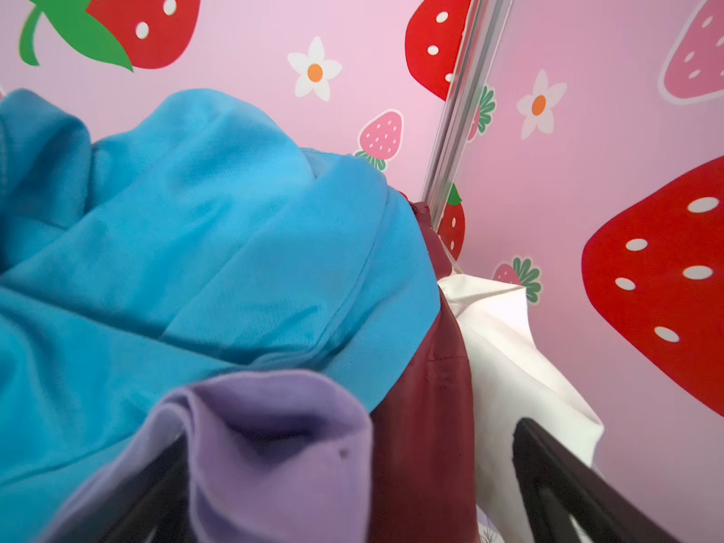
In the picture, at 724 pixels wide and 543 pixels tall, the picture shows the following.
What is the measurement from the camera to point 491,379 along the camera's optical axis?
154 mm

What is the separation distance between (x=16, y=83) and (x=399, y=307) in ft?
1.467

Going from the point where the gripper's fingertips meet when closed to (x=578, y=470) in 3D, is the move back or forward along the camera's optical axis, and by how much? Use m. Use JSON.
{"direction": "back", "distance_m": 0.025}

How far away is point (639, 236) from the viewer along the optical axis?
0.248 meters

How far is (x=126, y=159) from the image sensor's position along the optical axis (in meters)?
0.138

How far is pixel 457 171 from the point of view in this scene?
48.2 cm

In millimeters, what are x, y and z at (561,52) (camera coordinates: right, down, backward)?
(201, -206, -298)

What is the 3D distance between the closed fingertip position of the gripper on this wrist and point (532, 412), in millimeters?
89

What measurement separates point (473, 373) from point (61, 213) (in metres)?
0.199

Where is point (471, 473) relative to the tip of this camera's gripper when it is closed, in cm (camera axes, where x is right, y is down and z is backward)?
(4.8, 3.4, -3.8)

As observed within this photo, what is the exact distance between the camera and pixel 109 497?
0.068 m

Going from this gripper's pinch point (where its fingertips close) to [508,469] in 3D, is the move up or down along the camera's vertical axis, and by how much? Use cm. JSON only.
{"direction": "down", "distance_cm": 3.5}

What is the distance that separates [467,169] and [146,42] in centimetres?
41.7

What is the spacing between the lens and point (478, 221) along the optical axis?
17.48 inches

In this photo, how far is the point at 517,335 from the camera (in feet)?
0.590

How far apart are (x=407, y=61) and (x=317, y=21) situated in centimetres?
12.2

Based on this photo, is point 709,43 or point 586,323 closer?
point 709,43

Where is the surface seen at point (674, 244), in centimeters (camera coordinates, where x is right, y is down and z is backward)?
(23.5, -1.9, -22.5)

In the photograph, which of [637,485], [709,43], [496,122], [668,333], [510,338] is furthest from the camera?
[496,122]

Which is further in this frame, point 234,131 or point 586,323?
point 586,323

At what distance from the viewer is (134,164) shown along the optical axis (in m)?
0.137

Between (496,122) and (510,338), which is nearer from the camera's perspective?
(510,338)

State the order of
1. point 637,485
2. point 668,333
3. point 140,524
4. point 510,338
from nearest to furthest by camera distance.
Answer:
point 140,524, point 510,338, point 668,333, point 637,485

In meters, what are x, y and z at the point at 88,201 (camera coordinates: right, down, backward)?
(-0.119, -0.029, -0.133)

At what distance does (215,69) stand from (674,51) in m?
0.420

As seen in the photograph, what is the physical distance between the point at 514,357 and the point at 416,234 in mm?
78

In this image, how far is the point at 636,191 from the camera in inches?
9.68
